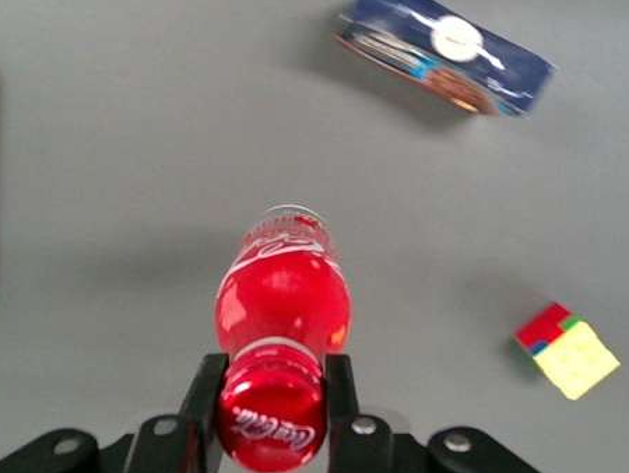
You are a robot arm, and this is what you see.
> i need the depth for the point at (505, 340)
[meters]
~0.56 m
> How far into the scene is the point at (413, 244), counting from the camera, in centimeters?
~53 cm
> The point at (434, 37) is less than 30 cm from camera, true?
no
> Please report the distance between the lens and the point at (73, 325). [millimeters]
~541 mm
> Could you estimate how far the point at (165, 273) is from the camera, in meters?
~0.53 m
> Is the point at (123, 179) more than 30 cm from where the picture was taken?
yes
